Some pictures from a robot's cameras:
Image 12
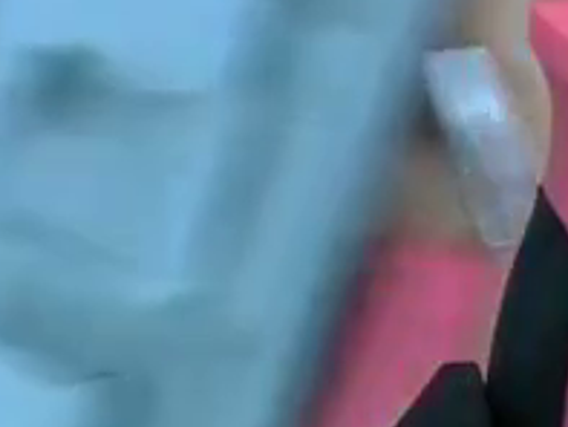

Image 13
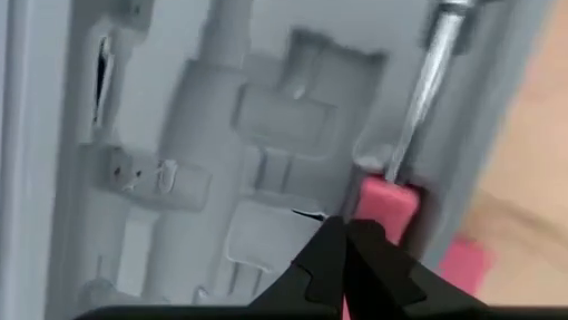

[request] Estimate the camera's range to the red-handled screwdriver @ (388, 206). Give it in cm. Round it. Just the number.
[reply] 10
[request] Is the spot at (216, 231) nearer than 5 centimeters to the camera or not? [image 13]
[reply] Nope
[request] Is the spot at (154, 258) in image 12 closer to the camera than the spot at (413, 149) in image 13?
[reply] Nope
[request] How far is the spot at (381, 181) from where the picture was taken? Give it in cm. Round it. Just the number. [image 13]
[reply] 10
